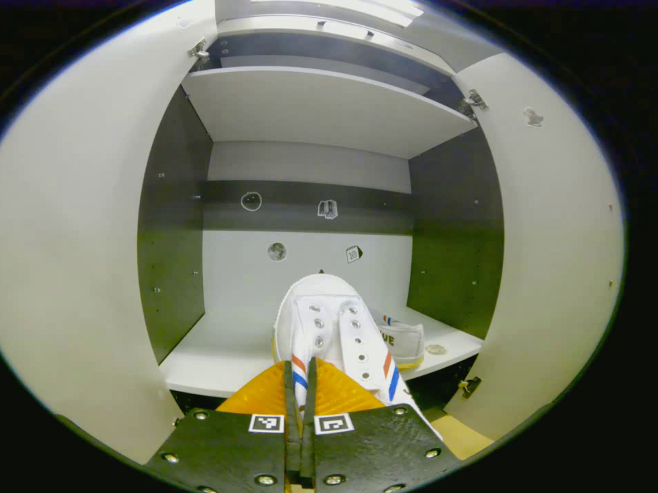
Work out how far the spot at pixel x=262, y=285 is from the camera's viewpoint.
The range from the camera to the spot at pixel x=262, y=285 is 18.6 inches.
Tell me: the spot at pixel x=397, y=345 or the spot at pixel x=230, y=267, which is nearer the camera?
Checking the spot at pixel x=397, y=345 against the spot at pixel x=230, y=267, the one with less depth is the spot at pixel x=397, y=345.
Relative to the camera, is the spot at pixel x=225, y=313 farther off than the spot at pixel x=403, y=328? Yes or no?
yes
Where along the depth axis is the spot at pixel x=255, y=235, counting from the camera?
The depth at the spot at pixel x=255, y=235 is 18.1 inches.
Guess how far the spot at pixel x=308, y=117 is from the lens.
The spot at pixel x=308, y=117 is at a depth of 14.5 inches.
